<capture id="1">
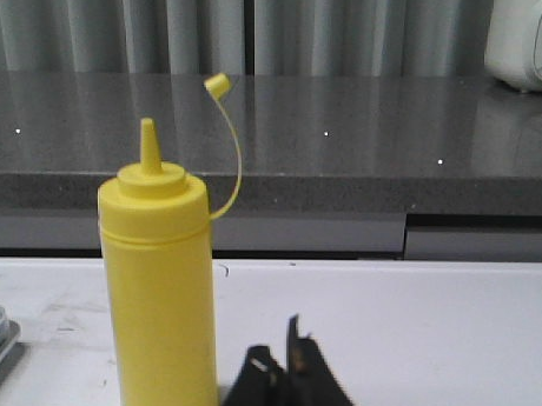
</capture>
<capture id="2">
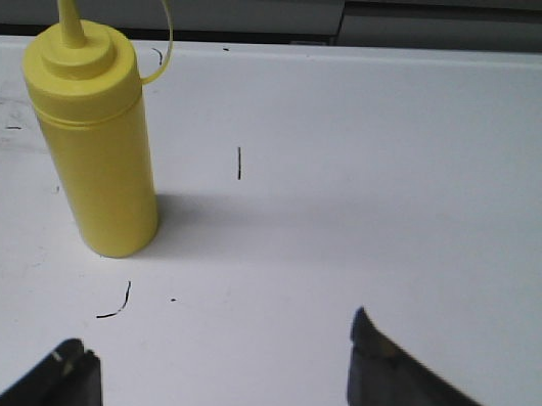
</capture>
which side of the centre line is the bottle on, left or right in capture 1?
left
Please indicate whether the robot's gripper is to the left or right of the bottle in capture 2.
right
